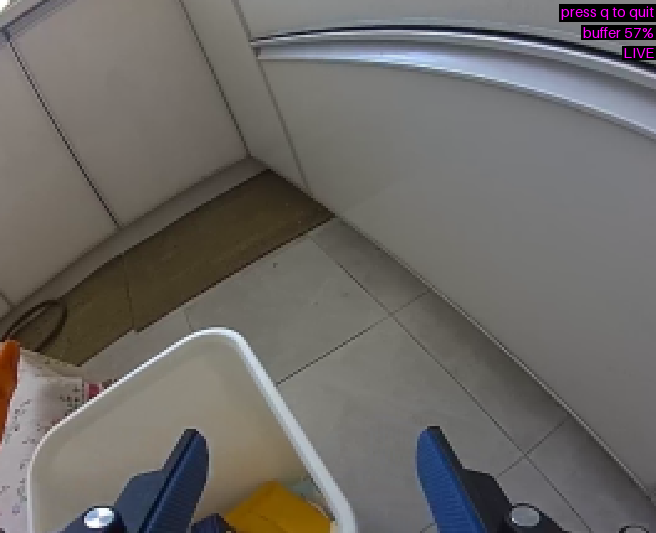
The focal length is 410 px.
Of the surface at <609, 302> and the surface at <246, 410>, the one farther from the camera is the surface at <246, 410>.
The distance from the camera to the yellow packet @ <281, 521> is 32.6 cm.
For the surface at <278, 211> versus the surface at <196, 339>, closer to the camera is the surface at <196, 339>.
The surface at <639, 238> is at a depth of 18.5 cm.
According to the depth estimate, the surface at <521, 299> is 32.9 cm from the camera.
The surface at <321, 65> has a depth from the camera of 43.3 cm.
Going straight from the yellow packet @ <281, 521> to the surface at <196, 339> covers 19.6 cm.
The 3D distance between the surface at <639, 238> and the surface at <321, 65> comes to 37.2 cm.
